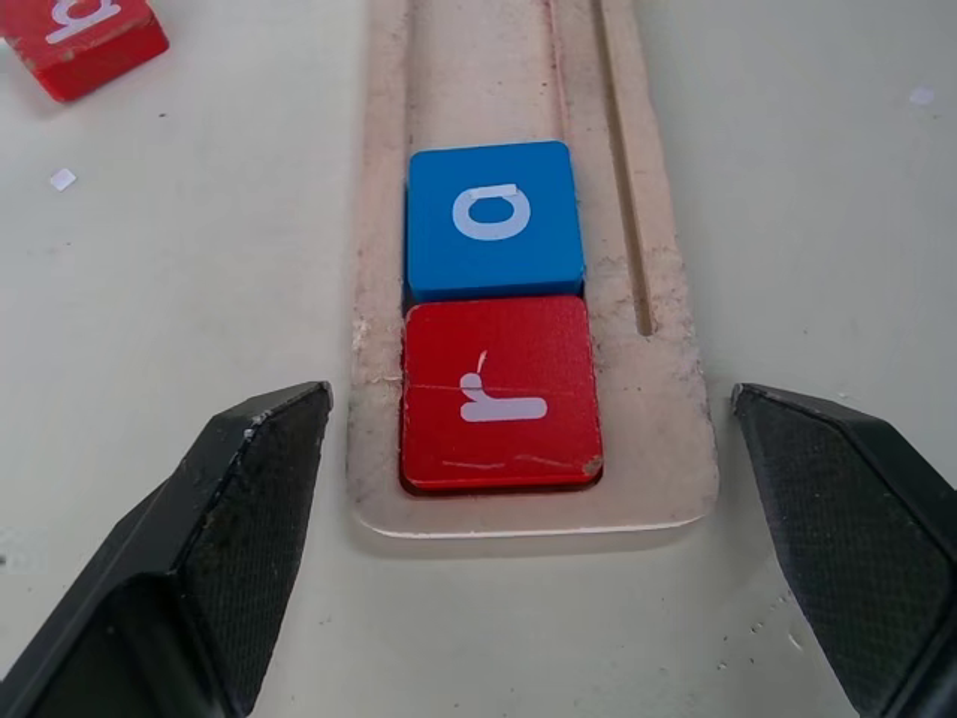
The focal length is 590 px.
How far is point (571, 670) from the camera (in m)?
0.086
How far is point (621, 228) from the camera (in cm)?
10.7
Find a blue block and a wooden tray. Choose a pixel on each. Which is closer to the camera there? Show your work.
Blue block: at (494, 213), depth ≈ 10.2 cm
Wooden tray: at (489, 71), depth ≈ 12.7 cm
Comparison: 10.2 < 12.7
Closer to the camera: blue block
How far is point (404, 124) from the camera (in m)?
0.120
